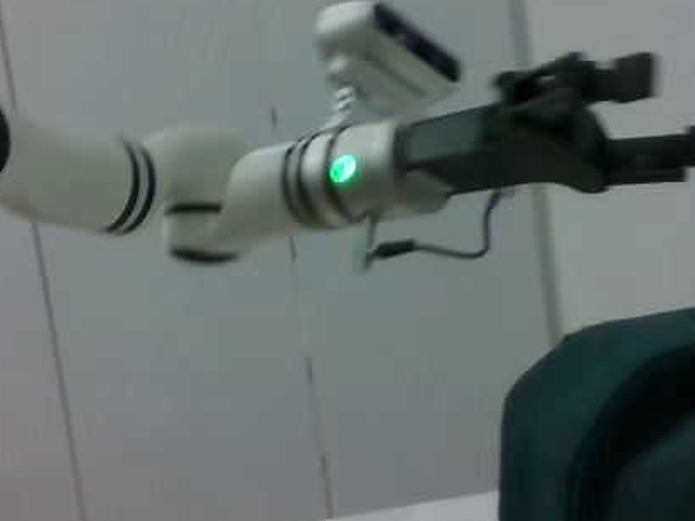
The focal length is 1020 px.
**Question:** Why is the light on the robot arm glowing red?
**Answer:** The light on the arm is actually glowing green, not red.

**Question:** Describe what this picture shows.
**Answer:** A white robot arm with a dark gripper and a camera attached reaches across in front of a pale panelled wall, with a dark rounded object at the lower right.

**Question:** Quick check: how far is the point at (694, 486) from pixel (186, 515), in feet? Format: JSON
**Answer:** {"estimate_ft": 4.1}

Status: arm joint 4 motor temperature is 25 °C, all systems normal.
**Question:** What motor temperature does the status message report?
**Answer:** 25 °C

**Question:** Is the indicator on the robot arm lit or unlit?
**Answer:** It is lit.

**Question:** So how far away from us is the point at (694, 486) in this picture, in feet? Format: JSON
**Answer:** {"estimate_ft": 1.2}

